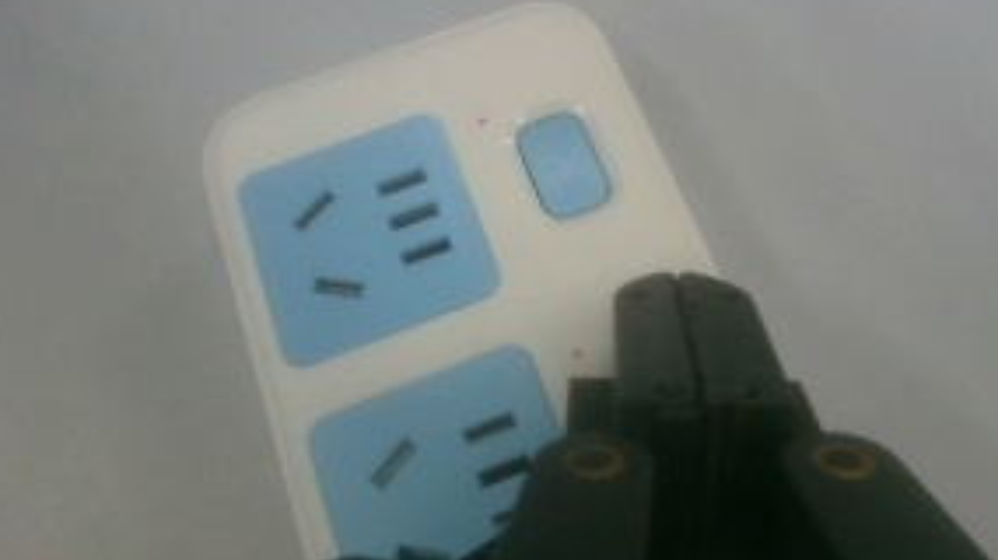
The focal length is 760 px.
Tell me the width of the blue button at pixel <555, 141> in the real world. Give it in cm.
1 cm wide.

